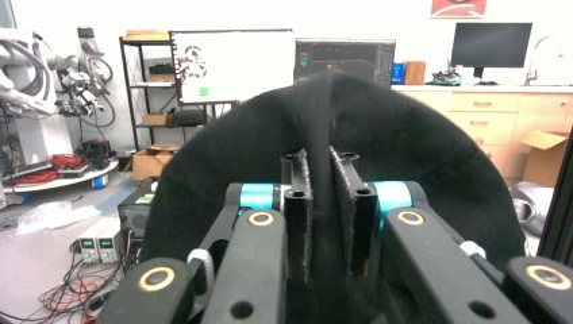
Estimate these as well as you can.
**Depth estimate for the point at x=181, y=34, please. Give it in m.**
1.40

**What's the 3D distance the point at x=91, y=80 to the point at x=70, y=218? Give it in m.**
1.23

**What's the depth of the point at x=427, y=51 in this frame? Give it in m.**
2.47

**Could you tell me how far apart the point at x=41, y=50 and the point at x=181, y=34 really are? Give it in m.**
1.56

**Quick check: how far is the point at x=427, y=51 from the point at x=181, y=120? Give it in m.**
2.26

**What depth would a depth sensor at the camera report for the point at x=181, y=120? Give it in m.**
2.75

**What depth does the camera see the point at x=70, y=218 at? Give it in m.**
1.94

